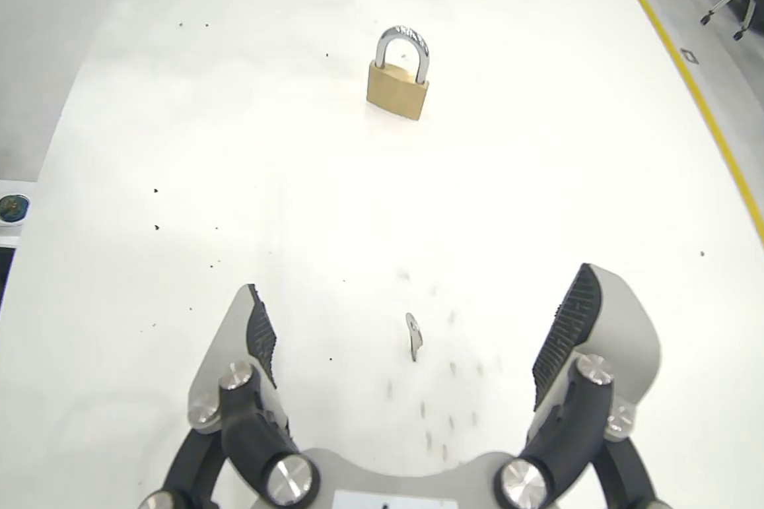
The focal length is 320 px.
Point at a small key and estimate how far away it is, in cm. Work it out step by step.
Position in the image: (414, 337)
Opposite edges: (412, 314), (417, 353)
Apparent size = √((417 − 412)² + (353 − 314)²) = 39 px
Physical size ≈ 2.3 cm
Distance from the camera = focal length × physical size / apparent size = 320 × 2.3 / 39 = 18.9 cm
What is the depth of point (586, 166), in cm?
25.9
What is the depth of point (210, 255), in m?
0.186
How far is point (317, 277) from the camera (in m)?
0.191
